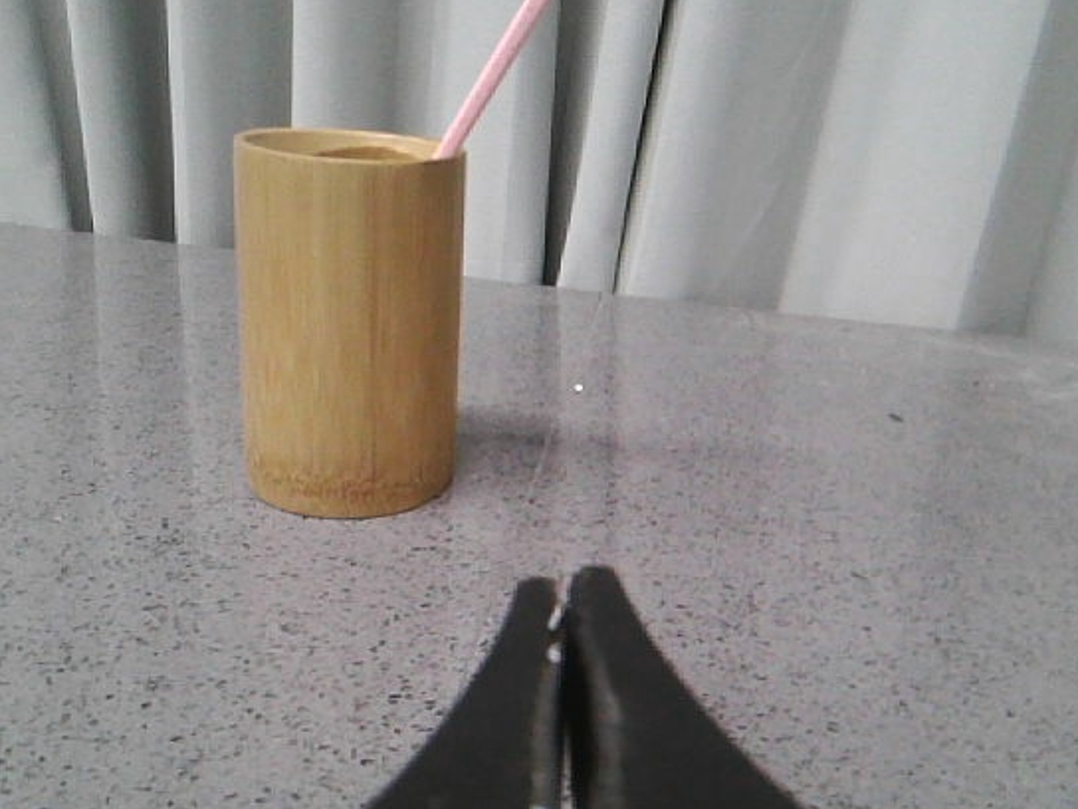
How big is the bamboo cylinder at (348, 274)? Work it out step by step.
True size ≈ 14.6 cm
Endpoints: (348, 131), (348, 516)
Size in the image = 516 − 131 = 385 px
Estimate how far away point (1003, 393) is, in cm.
54.1
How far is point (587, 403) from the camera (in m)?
0.476
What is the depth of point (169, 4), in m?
0.657
